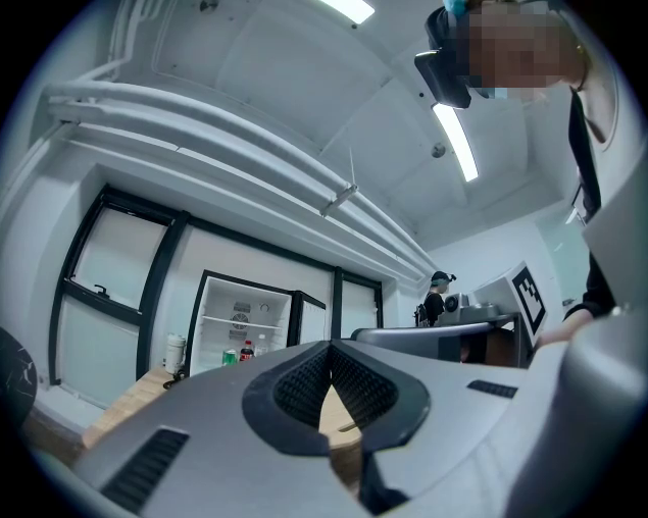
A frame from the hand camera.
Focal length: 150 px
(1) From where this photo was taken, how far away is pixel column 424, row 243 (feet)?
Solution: 9.7ft
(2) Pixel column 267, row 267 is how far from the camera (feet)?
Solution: 4.7ft
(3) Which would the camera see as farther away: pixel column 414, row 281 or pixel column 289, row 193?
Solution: Pixel column 414, row 281
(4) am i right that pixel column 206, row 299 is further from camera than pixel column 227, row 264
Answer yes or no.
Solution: No
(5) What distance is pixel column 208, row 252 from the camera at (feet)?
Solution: 3.7ft
